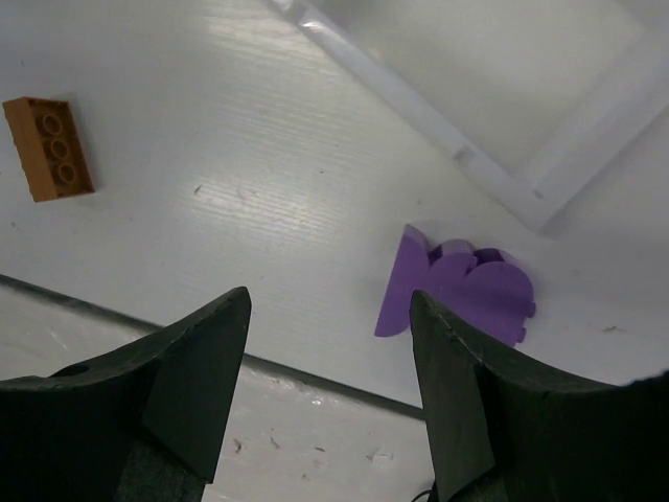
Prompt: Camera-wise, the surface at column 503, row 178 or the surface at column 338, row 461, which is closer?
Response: The surface at column 503, row 178.

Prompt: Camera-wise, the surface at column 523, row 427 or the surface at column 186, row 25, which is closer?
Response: The surface at column 523, row 427.

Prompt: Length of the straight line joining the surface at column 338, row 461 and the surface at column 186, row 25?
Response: 12.2 in.

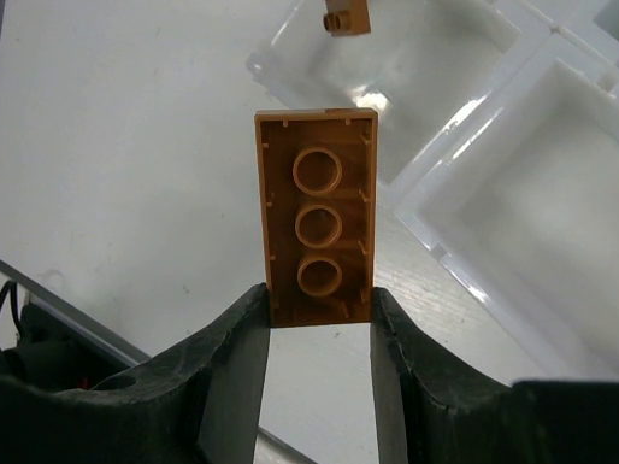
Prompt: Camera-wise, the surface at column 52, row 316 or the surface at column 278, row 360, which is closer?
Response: The surface at column 278, row 360.

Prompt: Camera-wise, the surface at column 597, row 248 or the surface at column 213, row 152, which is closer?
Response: The surface at column 597, row 248.

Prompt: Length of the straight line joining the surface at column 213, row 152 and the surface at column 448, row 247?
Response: 10.1 in.

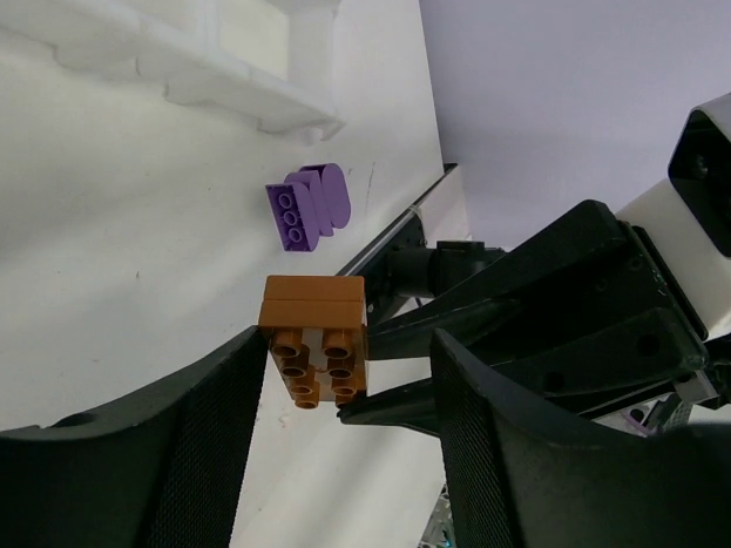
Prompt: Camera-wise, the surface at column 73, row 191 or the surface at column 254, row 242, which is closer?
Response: The surface at column 73, row 191.

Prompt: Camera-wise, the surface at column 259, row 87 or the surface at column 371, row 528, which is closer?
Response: The surface at column 259, row 87.

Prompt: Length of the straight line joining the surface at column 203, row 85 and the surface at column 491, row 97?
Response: 20.7 in.

